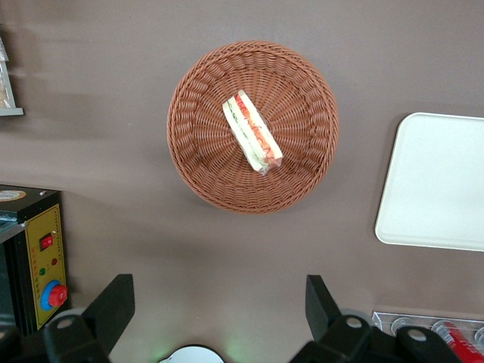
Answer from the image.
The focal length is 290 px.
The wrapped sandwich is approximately 0.049 m in width.
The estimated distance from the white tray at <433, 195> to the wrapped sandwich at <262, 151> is 0.381 m.
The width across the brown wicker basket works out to 0.290 m.
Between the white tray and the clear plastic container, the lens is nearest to the white tray.
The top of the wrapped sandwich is 0.127 m above the table.
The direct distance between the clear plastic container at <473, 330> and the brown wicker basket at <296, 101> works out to 0.660 m.
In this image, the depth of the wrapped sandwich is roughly 0.446 m.
